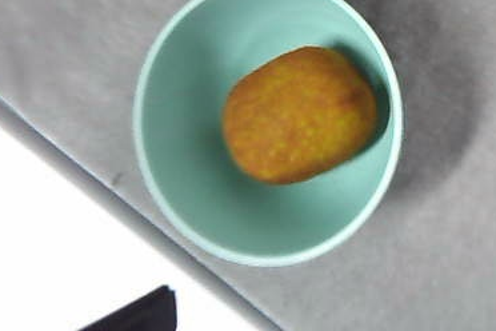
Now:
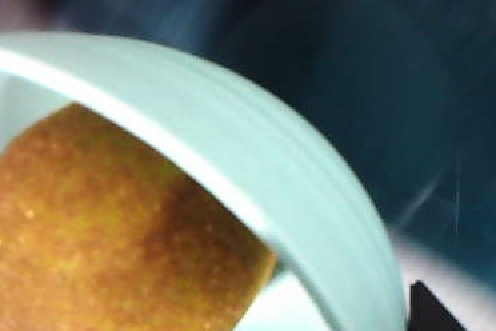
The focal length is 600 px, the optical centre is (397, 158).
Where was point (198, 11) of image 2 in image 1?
out of view
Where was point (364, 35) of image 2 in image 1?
out of view
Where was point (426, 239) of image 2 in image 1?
out of view
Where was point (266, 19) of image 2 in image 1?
out of view
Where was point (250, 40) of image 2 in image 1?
out of view
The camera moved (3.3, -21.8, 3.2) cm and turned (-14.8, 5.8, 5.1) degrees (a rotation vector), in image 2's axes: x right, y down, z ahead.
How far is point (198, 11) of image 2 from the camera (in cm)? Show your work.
Same point in image 1: out of view, so can't triangulate
Depth by eye ≈ 18.6 cm
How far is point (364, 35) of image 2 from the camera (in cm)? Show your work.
Same point in image 1: out of view, so can't triangulate
Depth by eye ≈ 18.2 cm
